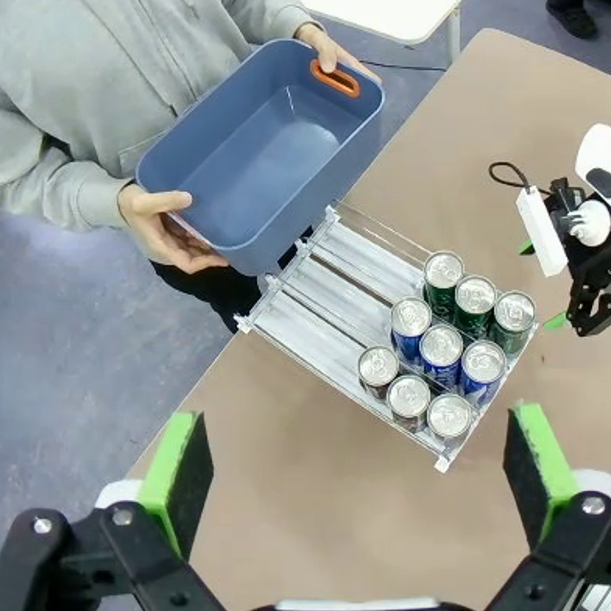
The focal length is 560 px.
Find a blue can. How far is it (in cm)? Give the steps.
Location: (441, 345)
Opposite edges: (421, 357), (460, 357)
Apparent size = 460 - 421 = 39 px
True size: about 4.6 cm
Distance = focal length * true size / apparent size = 560 * 4.6 / 39 = 66.1 cm
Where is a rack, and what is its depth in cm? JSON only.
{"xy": [323, 309], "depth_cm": 84.4}
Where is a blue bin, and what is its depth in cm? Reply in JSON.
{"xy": [282, 137], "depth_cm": 76.5}
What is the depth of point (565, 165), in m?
0.91
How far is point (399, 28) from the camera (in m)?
1.12
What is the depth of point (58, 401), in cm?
177.0
